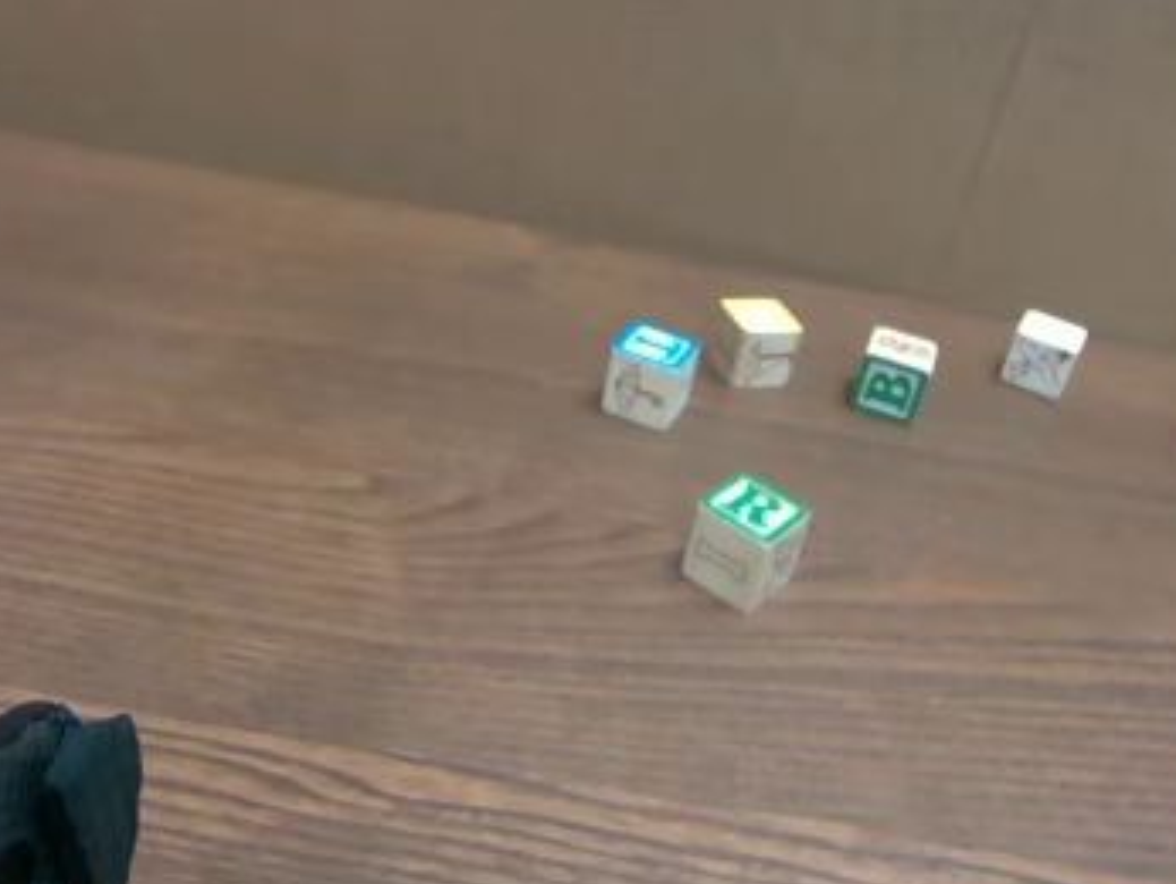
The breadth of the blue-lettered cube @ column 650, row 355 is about 1.4 in.
